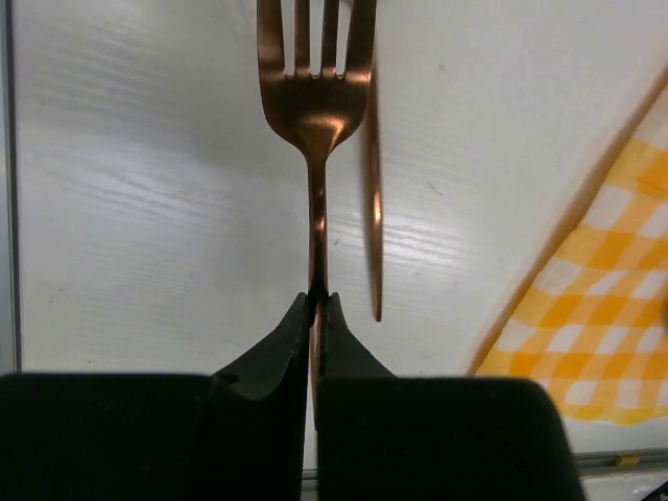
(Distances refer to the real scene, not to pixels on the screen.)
**Straight-line distance, the spot at (580,447) to the spot at (658,269)?**
Just about 255 mm.

**How much further from the camera does the spot at (634,143) appear to be than the spot at (293,165)?**
About 29 mm further away.

**Between the dinner table seen at (136,209) and the spot at (293,165), how far is it?**
Just about 69 mm.

